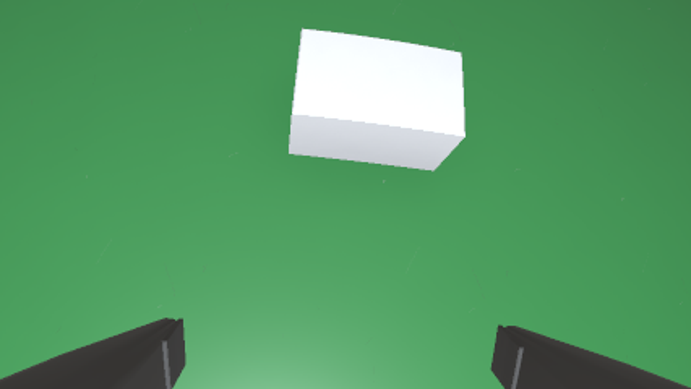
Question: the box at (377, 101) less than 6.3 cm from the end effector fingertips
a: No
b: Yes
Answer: a: No

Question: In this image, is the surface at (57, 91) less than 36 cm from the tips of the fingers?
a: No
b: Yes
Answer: b: Yes

